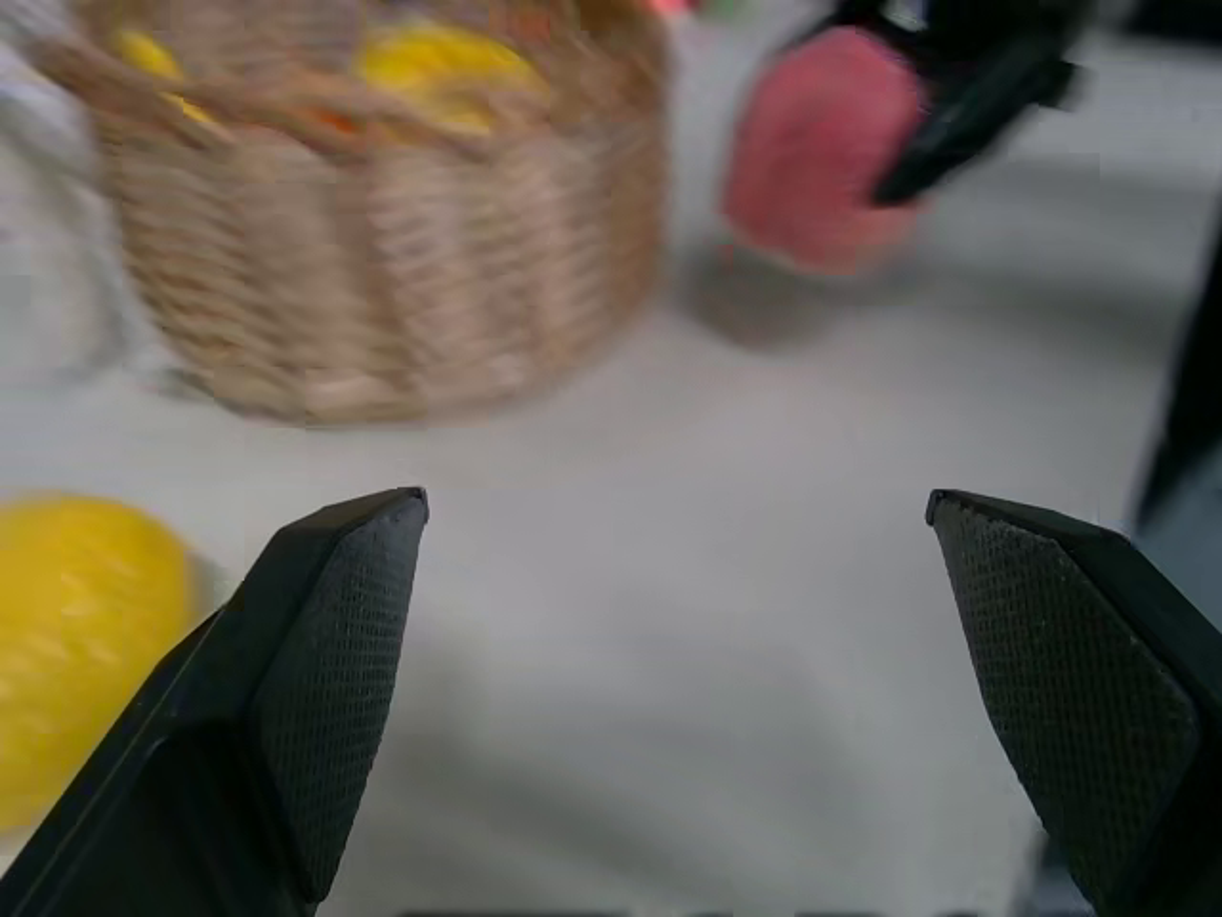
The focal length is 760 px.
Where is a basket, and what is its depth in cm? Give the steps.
Location: (382, 285)
Edge pixels: (113, 212), (663, 212)
Span in the image = 663 - 113 = 550 px
Actual span ~ 16.7 cm
Distance = focal length * actual span / span in the image = 760 * 16.7 / 550 = 23.1 cm
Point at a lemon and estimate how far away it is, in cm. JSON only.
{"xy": [79, 631], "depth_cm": 14.1}
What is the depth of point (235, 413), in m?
0.249
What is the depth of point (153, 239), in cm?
20.5
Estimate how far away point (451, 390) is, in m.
0.242
